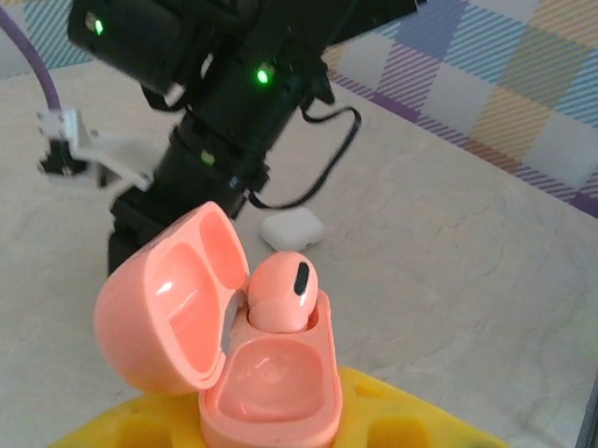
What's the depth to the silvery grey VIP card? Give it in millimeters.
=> I can't tell, because I don't see any silvery grey VIP card.
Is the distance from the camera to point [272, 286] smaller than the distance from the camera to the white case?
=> Yes
